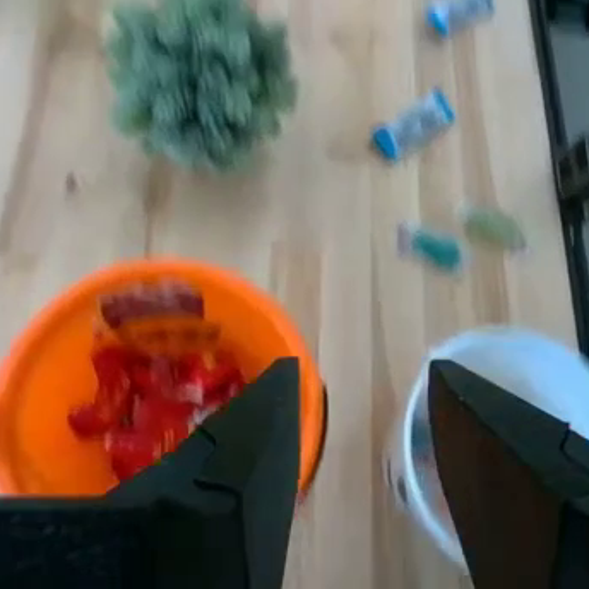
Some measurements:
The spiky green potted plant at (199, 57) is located thirteen inches from the end effector's fingertips.
